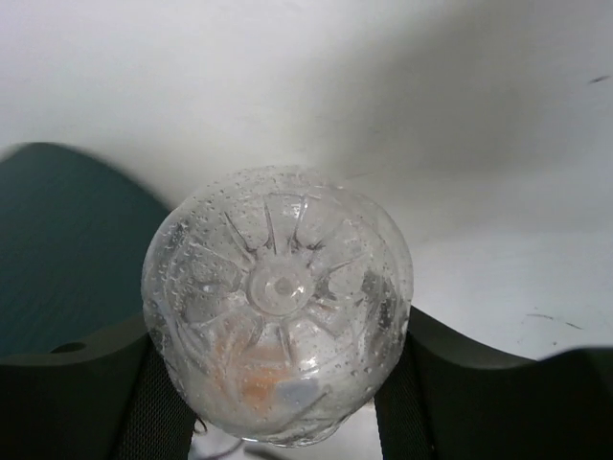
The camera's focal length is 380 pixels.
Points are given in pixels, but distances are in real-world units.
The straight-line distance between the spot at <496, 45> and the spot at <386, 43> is 3.9 centimetres.
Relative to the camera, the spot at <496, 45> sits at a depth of 13.2 centimetres.
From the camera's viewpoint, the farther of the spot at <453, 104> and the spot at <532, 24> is the spot at <453, 104>.
